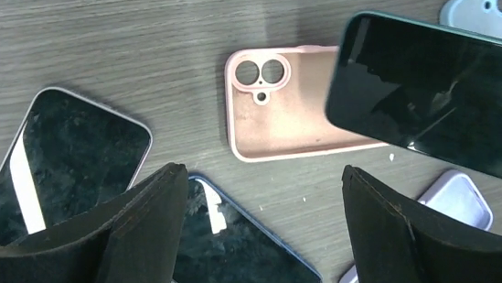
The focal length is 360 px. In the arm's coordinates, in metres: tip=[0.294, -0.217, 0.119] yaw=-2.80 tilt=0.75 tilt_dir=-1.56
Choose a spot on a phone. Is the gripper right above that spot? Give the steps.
Phone: pixel (233, 264)
Where the gripper would land: (221, 129)
Error right in the image ≈ 0.006 m
Error up in the image ≈ -0.100 m
Image right, in the arm's axes = (cos(yaw), sin(yaw)) = (cos(-2.80), sin(-2.80)) = (-0.942, -0.335)
Image up, in the arm's axes = (-sin(yaw), cos(yaw)) = (0.335, -0.942)
Move = error right · image right + error up · image up = 0.006 · (-0.942, -0.335) + (-0.100) · (0.335, -0.942) = (-0.039, 0.092) m
Goal = tip + move = (0.294, -0.217) + (-0.039, 0.092) = (0.255, -0.125) m
Distance to move = √((-0.039)² + 0.092²) = 0.100 m
Lined up (within 0.02 m)? 0.100 ≥ 0.02, so no
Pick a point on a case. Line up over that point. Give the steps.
Case: pixel (276, 120)
Where the gripper would land: (221, 129)
Error right in the image ≈ 0.039 m
Error up in the image ≈ 0.005 m
Image right, in the arm's axes = (cos(yaw), sin(yaw)) = (cos(-2.80), sin(-2.80)) = (-0.942, -0.335)
Image up, in the arm's axes = (-sin(yaw), cos(yaw)) = (0.335, -0.942)
Move = error right · image right + error up · image up = 0.039 · (-0.942, -0.335) + 0.005 · (0.335, -0.942) = (-0.035, -0.018) m
Goal = tip + move = (0.294, -0.217) + (-0.035, -0.018) = (0.259, -0.235) m
Distance to move = √((-0.035)² + (-0.018)²) = 0.039 m
Lined up before moving (within 0.02 m)? 0.039 ≥ 0.02, so no
